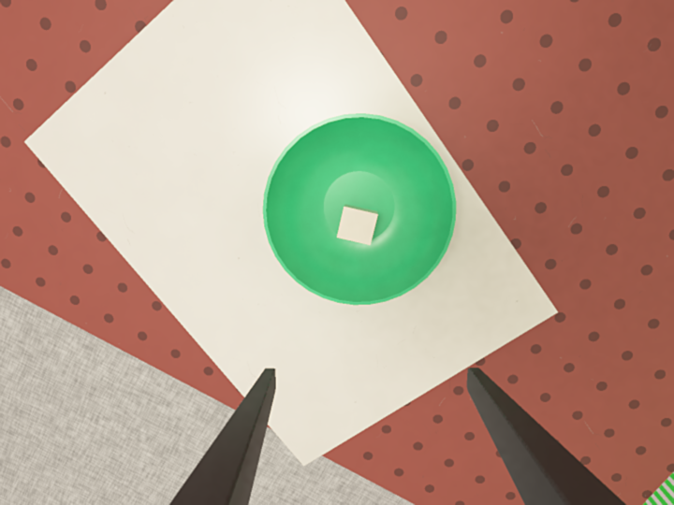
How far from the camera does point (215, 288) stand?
43.9 centimetres

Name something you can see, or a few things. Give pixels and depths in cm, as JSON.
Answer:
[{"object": "block", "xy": [357, 224], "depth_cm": 39.1}, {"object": "bowl", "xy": [367, 180], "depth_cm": 39.8}]

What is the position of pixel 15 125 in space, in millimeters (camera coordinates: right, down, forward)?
(-308, -121, 414)

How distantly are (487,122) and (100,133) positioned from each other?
1.173ft

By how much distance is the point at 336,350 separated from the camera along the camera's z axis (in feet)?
1.46

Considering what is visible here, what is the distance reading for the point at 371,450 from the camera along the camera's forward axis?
47.4 cm

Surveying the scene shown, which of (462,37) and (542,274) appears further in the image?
(542,274)

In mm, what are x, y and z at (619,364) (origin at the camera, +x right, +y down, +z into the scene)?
(281, 111, 431)

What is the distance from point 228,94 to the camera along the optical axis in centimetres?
39.3

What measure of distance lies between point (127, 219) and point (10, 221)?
124mm

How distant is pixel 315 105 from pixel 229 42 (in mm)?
92

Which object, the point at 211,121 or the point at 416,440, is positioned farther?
the point at 416,440

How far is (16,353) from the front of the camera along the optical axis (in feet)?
3.92

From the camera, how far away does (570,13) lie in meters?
0.36

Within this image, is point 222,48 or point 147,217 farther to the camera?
point 147,217

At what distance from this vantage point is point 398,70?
1.246ft

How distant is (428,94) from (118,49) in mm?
282

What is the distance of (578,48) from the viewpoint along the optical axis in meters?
0.37
